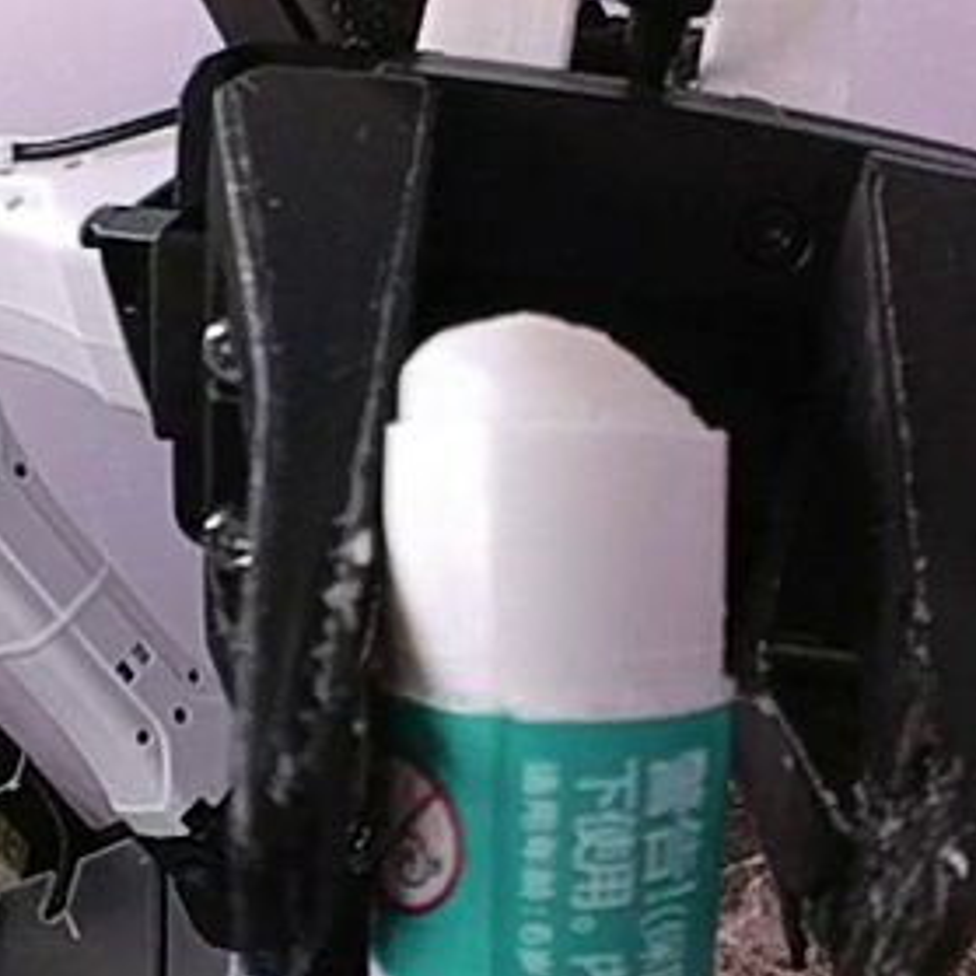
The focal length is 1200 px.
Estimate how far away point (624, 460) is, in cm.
6.4
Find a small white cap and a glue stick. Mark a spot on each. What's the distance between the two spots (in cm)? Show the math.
Small white cap: at (550, 481), depth: about 6.4 cm
Glue stick: at (550, 715), depth: about 6.5 cm
Gap across the image: about 1.3 cm
Depth gap = 6.5 - 6.4 = 0.1 cm
Straight-line distance = sqrt(gap across the image^2 + depth gap^2) = sqrt(1.3^2 + 0.1^2) = 1.3 cm
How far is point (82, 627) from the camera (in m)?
0.440
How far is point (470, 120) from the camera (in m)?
0.112
